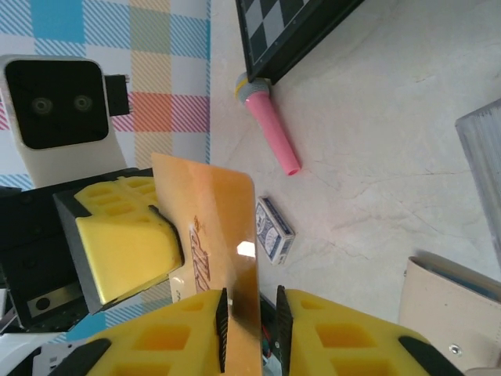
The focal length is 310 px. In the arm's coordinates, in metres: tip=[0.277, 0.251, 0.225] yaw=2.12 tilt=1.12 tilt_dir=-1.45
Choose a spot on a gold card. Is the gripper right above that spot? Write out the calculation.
Gold card: at (207, 236)
Where the gripper would land: (251, 305)
Error right in the picture ≈ -0.011 m
Error up in the picture ≈ 0.021 m
Picture right, in the arm's axes = (cos(yaw), sin(yaw)) = (cos(2.12), sin(2.12)) = (-0.522, 0.853)
Picture up, in the arm's axes = (-sin(yaw), cos(yaw)) = (-0.853, -0.522)
Move = error right × picture right + error up × picture up = -0.011 × (-0.522, 0.853) + 0.021 × (-0.853, -0.522) = (-0.012, -0.020) m
Goal = tip + move = (0.277, 0.251) + (-0.012, -0.020) = (0.265, 0.231) m
Distance to move = √((-0.012)² + (-0.020)²) = 0.023 m
Lined up (within 0.02 m)? 0.023 ≥ 0.02, so no
